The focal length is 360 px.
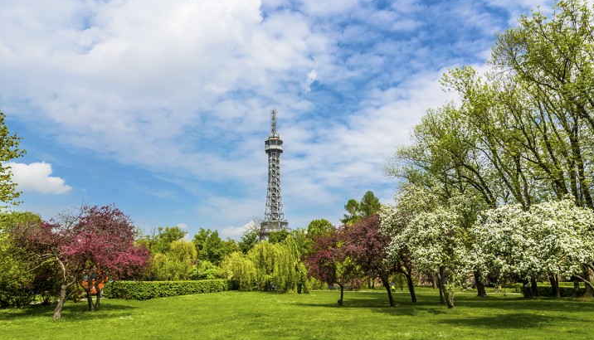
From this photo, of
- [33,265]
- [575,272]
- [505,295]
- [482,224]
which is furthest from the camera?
[505,295]

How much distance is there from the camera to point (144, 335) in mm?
17528

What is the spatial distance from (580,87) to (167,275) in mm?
47614

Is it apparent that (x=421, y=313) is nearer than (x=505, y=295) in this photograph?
Yes

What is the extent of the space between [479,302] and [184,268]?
1460 inches

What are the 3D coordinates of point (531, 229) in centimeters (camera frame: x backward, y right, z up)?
(-1691, 1103, -279)

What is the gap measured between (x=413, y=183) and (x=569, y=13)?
63.0ft

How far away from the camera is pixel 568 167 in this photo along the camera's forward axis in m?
24.9

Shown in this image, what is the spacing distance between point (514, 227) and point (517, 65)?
15.9 m

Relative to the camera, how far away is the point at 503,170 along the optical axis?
1262 inches

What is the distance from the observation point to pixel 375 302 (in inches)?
1389

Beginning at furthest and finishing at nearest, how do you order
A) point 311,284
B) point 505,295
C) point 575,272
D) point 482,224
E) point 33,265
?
point 311,284 > point 505,295 > point 33,265 > point 482,224 > point 575,272

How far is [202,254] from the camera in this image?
74.4 meters

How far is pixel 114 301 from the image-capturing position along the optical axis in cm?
3758

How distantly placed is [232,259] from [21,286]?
95.1ft

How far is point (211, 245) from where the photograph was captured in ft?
249

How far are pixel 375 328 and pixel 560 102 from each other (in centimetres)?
2015

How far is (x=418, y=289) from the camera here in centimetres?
6073

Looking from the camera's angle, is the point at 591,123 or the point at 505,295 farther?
the point at 505,295

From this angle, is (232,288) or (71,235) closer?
(71,235)

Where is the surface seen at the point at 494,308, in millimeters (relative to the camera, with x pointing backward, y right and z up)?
(-27501, 15010, -10514)

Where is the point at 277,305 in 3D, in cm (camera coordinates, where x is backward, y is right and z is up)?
(-3158, -167, -1171)

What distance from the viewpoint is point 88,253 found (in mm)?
23978
